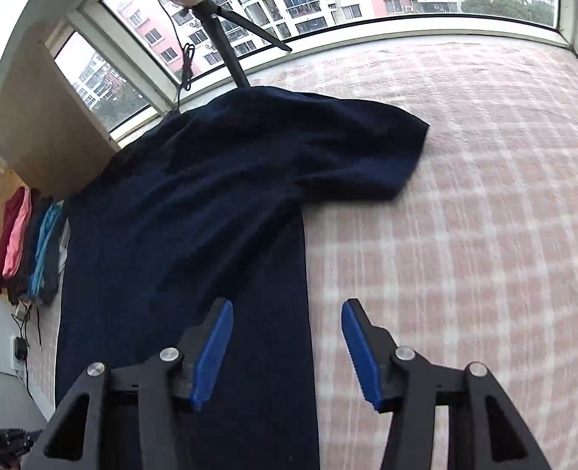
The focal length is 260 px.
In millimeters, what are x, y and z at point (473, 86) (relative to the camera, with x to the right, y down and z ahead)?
(244, -195, 241)

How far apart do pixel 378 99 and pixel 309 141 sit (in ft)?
0.387

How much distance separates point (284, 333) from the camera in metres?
0.209

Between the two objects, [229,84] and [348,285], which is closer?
[348,285]

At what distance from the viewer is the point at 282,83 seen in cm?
37.5

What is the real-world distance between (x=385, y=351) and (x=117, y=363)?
1.130 ft

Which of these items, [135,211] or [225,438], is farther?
[135,211]

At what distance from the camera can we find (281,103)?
28.0cm

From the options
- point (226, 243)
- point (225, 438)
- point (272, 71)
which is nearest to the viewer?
point (225, 438)

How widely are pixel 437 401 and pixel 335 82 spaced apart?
387 mm

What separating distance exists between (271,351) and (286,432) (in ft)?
0.250

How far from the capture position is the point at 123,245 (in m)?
0.335

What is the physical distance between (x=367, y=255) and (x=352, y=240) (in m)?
0.021

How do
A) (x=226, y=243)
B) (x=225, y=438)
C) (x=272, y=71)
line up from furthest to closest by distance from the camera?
(x=272, y=71), (x=226, y=243), (x=225, y=438)

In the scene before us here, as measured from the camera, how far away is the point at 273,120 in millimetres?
290

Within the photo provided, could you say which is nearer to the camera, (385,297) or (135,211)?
(385,297)

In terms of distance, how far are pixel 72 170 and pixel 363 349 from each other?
2.222ft

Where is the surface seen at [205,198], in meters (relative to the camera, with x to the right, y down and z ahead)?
(-0.098, -0.043, 0.297)

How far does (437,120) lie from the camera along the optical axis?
24.5 cm

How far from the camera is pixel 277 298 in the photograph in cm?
22.5

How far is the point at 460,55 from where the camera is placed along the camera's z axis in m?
0.268

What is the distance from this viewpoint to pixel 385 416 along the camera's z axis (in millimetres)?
160

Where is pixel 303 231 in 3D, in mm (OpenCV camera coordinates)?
(14, -3, 248)
